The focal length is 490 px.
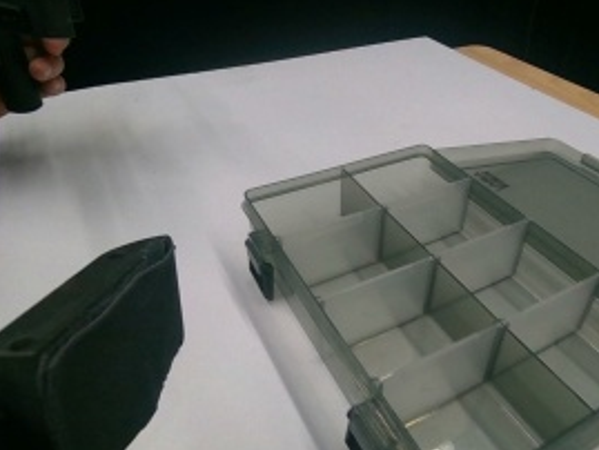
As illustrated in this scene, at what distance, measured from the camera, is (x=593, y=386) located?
213 millimetres

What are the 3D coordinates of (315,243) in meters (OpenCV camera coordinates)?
(0.009, 0.010, 0.260)

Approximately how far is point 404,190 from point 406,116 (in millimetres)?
147

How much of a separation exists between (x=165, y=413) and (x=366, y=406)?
94 mm

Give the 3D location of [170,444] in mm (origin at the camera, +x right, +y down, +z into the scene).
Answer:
(-53, 92, 210)

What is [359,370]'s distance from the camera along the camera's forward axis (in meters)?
0.186

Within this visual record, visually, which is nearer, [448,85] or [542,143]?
[542,143]

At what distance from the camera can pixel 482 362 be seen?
0.205 m

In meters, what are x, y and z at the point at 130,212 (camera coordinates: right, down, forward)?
(-0.113, -0.008, 0.344)

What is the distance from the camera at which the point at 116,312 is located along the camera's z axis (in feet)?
0.235

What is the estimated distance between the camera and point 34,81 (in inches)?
14.50

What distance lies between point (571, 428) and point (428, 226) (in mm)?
153

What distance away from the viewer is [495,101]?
47.1 cm

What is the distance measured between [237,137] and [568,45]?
4.386 ft

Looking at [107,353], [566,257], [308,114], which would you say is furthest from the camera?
[308,114]

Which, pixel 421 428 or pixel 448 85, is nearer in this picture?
pixel 421 428

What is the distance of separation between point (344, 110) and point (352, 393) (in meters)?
0.318

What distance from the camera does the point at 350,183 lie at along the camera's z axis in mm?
295

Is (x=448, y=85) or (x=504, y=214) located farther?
(x=448, y=85)

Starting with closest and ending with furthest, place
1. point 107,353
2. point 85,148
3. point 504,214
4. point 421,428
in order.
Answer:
point 107,353, point 421,428, point 504,214, point 85,148

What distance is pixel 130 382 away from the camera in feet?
0.247

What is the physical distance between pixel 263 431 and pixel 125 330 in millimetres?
156

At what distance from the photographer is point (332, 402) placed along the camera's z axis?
22.0 cm
